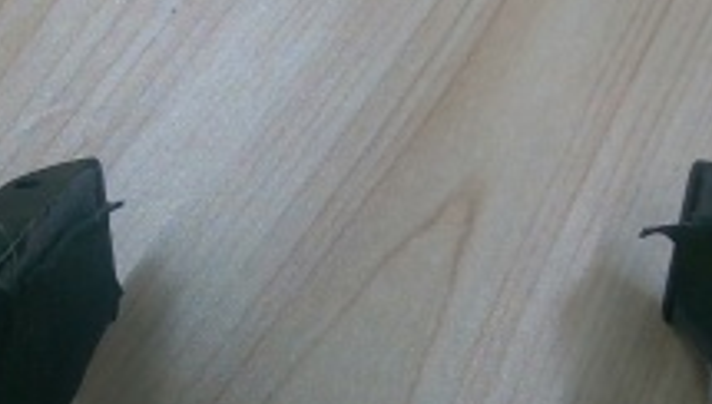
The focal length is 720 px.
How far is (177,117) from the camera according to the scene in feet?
0.38

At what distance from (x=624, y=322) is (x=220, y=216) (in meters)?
0.06

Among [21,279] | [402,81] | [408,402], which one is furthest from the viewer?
[402,81]

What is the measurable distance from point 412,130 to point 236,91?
0.03 m

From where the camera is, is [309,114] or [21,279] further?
[309,114]

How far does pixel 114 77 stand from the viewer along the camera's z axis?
11.7 cm

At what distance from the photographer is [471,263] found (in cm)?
10.5

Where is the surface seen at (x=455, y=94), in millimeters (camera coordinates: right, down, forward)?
(16, -17, 118)

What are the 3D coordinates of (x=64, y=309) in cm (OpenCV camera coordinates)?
(-3.2, 1.2, 7.7)

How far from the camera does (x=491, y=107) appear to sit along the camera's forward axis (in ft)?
0.38

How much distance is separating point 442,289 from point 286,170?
0.098 feet

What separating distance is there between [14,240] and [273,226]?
0.04 metres

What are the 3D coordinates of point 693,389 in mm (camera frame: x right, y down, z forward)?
(46, 25, 98)

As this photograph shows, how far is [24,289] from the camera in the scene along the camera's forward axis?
0.07 m

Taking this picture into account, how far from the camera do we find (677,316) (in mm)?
100

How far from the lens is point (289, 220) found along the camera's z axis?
0.11 meters

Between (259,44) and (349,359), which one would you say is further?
(259,44)

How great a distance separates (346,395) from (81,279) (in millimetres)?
38

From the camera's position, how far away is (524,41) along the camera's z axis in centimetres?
12.3

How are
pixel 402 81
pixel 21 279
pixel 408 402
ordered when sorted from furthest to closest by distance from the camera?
pixel 402 81 > pixel 408 402 > pixel 21 279

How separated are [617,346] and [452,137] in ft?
0.13

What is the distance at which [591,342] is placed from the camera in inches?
3.94

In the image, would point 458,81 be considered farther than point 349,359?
Yes
